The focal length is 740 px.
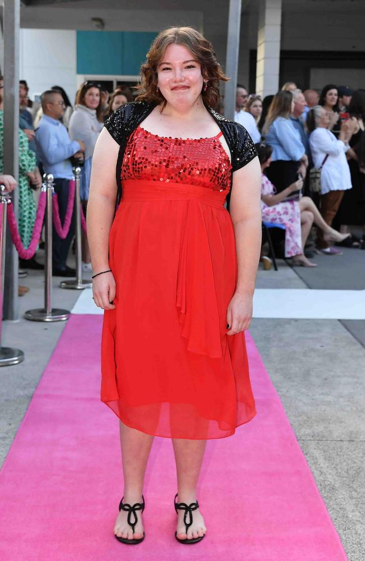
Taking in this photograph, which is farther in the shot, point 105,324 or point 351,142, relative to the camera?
point 351,142

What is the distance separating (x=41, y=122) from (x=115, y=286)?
5111 mm

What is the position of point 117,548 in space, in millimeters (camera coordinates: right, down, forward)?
(-221, 909, 2490)

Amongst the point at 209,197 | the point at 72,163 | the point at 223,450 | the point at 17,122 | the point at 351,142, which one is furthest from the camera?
the point at 351,142

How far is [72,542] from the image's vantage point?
251cm

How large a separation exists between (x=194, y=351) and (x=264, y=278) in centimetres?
532

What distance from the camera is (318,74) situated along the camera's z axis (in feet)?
59.7

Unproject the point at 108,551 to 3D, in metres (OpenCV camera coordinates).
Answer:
(-0.25, 0.91, 2.47)

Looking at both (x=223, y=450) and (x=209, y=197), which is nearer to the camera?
(x=209, y=197)

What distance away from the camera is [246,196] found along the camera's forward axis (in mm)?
2416

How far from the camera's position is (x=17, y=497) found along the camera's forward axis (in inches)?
111

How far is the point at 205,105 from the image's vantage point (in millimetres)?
2477

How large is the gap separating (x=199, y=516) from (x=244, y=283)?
2.81 ft

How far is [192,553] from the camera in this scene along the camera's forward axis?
2.48 m

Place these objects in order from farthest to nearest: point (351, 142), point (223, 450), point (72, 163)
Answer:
point (351, 142), point (72, 163), point (223, 450)

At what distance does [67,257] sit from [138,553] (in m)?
5.96

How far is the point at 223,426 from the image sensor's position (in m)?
2.46

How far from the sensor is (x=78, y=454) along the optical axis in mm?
3240

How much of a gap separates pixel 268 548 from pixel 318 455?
864 mm

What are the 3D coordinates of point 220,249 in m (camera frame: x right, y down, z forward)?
(0.12, -0.10, 2.38)

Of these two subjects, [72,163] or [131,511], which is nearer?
[131,511]

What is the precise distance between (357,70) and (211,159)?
17.0 meters

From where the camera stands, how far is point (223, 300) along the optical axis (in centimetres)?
243
